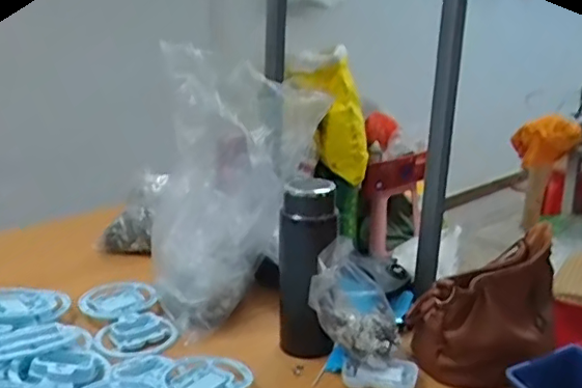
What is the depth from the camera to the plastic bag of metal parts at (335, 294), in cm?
75.9
